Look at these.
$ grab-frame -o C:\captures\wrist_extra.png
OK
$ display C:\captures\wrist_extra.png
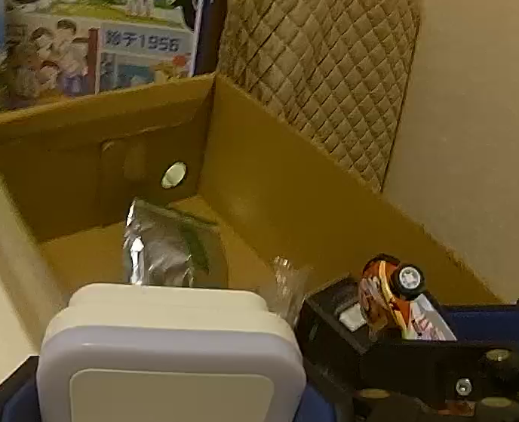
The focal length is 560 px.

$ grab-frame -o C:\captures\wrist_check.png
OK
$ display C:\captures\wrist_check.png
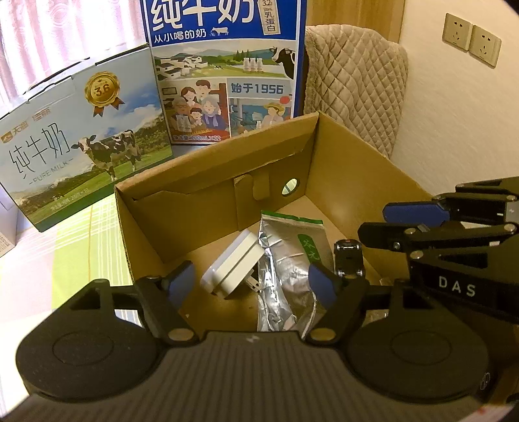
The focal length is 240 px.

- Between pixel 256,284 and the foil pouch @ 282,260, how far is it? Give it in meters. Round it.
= 0.04
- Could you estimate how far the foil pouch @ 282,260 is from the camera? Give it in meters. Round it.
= 0.22
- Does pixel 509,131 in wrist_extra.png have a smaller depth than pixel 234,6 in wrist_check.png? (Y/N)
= N.
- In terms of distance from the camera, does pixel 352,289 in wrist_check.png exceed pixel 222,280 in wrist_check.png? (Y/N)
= N.
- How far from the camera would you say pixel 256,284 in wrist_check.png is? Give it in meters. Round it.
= 0.23
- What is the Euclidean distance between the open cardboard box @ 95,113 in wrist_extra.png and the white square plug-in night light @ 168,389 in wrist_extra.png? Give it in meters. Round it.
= 0.32
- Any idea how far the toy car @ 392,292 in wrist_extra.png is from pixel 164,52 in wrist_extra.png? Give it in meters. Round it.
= 0.44
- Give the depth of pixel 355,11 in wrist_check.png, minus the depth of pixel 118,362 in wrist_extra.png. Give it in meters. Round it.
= 0.27
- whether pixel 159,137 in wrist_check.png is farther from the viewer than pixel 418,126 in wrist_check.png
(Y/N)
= N.
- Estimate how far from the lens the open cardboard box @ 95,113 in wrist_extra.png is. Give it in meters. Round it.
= 0.40
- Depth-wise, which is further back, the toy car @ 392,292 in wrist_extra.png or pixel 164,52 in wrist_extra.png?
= pixel 164,52 in wrist_extra.png
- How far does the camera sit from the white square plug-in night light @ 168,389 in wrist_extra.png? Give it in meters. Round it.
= 0.12
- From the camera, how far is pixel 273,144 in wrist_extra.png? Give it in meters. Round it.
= 0.43
